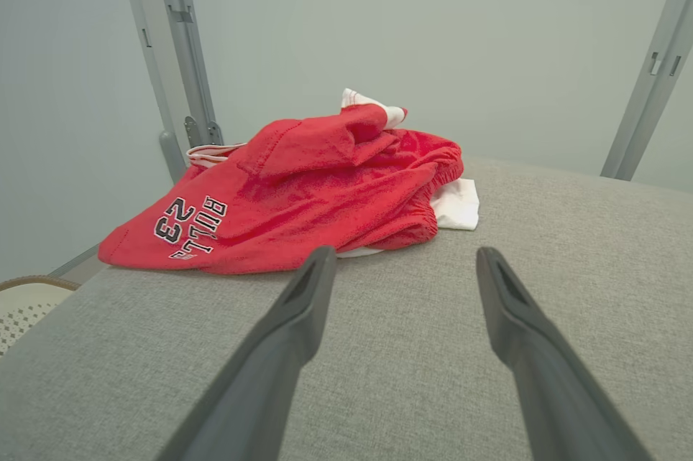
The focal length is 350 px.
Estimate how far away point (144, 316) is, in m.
0.215
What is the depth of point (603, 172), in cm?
69.2
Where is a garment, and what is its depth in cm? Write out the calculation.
Pixel: (332, 179)
Edges: (265, 127), (292, 268)
Span in pixels = sqrt((292 - 265)**2 + (268 - 127)**2) = 144 px
Real span ~ 10.0 cm
Distance from the camera = focal length * real span / span in pixels = 350 * 10.0 / 144 = 24.3 cm
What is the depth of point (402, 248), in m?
0.272
